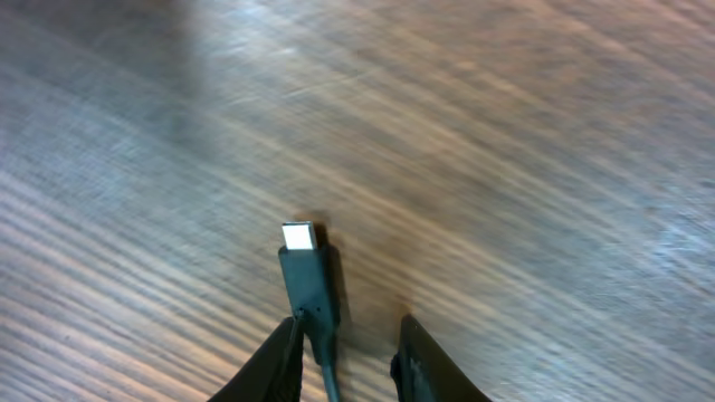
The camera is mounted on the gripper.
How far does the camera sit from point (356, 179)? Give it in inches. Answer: Around 3.3 in
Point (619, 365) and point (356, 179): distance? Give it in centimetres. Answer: Around 8.0 cm
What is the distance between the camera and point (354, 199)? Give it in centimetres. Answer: Around 8.5 cm
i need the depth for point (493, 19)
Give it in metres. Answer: Around 0.069 m
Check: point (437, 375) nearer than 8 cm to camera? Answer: Yes
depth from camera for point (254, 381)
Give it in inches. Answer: Around 2.4 in
